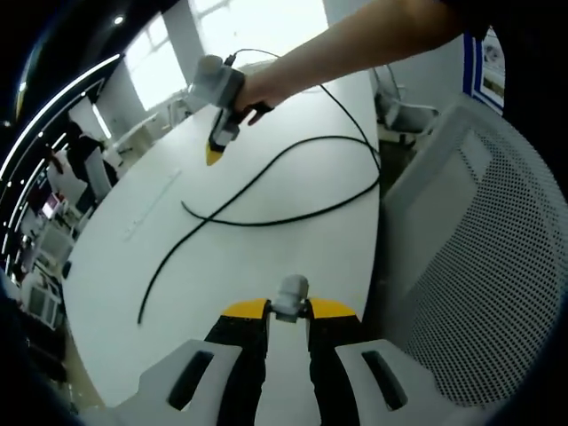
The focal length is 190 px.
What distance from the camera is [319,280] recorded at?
24.0cm

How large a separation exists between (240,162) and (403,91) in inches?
66.77

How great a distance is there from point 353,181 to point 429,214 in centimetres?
18.2

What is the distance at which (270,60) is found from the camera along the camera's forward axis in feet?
5.588

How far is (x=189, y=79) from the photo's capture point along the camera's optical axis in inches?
78.04

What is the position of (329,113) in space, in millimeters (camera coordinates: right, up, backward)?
(150, 365, -586)

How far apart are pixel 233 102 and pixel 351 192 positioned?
0.251 metres

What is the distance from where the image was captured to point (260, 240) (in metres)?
0.300

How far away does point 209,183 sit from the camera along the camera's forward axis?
436 millimetres

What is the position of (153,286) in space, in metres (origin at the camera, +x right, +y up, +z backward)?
(-0.257, -0.135, -0.271)

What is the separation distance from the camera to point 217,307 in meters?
0.236

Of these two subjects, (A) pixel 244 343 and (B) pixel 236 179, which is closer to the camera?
(A) pixel 244 343

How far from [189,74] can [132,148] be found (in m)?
1.712

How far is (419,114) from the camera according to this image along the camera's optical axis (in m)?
0.881

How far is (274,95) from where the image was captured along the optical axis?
226 mm

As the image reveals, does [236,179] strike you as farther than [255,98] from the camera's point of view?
Yes

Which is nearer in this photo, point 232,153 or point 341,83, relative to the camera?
point 232,153

